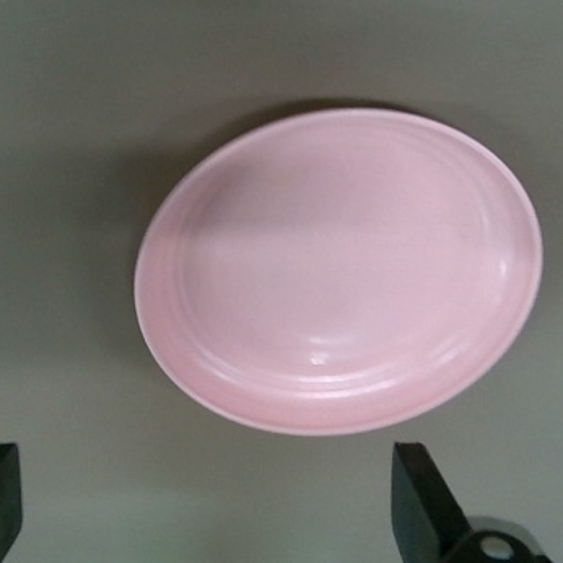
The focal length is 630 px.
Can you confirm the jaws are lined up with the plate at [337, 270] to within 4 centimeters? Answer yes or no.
No.
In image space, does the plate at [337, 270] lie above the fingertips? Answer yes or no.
Yes.
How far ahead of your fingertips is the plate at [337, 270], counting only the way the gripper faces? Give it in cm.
16.4 centimeters.
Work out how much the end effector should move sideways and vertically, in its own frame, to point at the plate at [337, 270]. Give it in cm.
5.6 centimeters to the right, 2.1 centimeters up.
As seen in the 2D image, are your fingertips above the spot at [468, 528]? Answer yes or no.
Yes.
